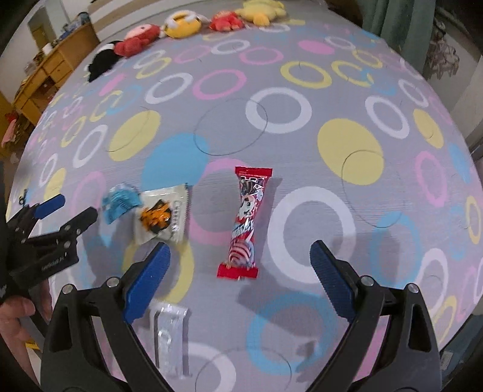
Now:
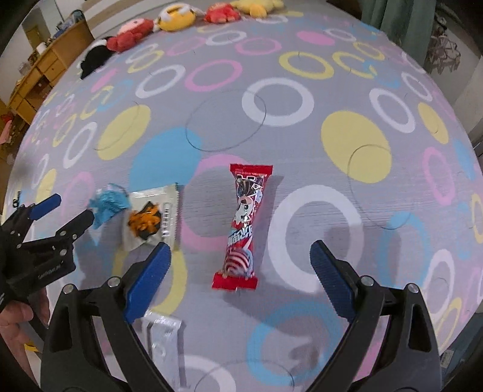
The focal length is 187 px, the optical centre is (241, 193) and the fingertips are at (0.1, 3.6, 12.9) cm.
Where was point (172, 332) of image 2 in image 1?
[178, 320]
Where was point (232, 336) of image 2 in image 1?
[234, 323]
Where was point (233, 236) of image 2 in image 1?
[237, 230]
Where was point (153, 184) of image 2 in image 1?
[164, 184]
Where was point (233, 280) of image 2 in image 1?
[236, 270]
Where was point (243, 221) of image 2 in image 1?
[246, 217]
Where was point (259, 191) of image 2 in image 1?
[260, 191]
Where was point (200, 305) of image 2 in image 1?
[206, 293]
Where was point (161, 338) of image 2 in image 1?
[168, 326]
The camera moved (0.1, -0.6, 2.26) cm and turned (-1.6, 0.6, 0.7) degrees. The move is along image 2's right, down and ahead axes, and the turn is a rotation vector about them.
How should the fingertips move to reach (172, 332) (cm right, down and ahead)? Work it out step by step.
Same point in image 1: (178, 320)
Lens distortion: too large to triangulate
Estimated depth ≈ 13.8 cm
Right of the camera ≈ -7.0 cm
Down from the camera ≈ 13.9 cm
Offset = (right, down, depth) - fingertips = (-7.0, 13.9, 13.8) - (0.1, 3.6, 12.9) = (-7.1, 10.3, 0.9) cm
If I closed now, would that point be between the fingertips? no
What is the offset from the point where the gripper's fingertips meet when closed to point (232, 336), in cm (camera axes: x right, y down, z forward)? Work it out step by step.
Same point in image 1: (234, 323)
Lens distortion: too large to triangulate
Estimated depth ≈ 14.1 cm
Right of the camera ≈ -0.9 cm
Down from the camera ≈ 13.8 cm
Offset = (right, down, depth) - fingertips = (-0.9, 13.8, 14.1) - (0.1, 3.6, 12.9) = (-1.0, 10.2, 1.2) cm
If I closed now, would that point be between the fingertips? no
